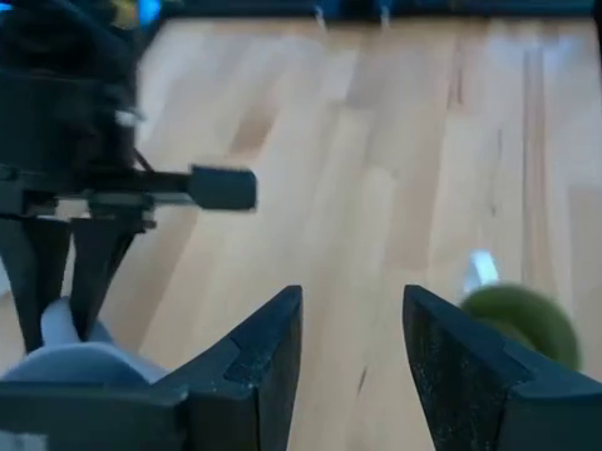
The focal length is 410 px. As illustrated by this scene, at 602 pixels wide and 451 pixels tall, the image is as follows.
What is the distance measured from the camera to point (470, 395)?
68 mm

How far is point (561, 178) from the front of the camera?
46.3 centimetres

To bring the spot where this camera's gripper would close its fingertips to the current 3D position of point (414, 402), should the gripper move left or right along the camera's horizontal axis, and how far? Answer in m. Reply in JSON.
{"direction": "right", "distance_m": 0.092}

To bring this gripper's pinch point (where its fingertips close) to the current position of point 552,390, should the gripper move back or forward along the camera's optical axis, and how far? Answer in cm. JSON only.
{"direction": "back", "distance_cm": 5.4}

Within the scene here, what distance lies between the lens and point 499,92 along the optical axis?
21.52 inches

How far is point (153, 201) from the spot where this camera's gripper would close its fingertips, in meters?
0.141

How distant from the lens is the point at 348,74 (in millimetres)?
613

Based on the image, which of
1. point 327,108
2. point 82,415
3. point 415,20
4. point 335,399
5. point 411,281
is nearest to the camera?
point 82,415

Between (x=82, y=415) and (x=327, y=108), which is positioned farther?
(x=327, y=108)

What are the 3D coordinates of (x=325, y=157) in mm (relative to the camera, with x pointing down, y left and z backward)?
(-90, -32, -537)

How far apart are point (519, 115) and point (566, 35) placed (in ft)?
0.601

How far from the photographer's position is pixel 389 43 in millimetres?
635

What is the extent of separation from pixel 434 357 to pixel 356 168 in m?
0.450

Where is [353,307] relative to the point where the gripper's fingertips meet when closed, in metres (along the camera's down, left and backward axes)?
(0.066, -0.042, -0.318)

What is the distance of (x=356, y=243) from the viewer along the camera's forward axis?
46.5 centimetres

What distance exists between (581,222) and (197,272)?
17.14 inches

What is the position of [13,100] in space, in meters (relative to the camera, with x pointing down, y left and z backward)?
(-0.052, 0.121, -0.173)

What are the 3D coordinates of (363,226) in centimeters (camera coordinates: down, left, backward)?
(0.1, -7.3, -47.5)

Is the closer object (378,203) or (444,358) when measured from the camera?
(444,358)

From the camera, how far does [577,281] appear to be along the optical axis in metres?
0.401

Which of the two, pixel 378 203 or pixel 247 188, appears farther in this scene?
pixel 378 203

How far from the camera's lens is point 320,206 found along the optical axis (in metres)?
0.499

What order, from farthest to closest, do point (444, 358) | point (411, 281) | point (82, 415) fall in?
point (411, 281), point (444, 358), point (82, 415)

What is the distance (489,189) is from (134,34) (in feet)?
1.340

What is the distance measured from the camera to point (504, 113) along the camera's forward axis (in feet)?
1.726

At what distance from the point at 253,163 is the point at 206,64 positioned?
0.799ft

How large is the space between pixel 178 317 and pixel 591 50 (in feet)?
2.163
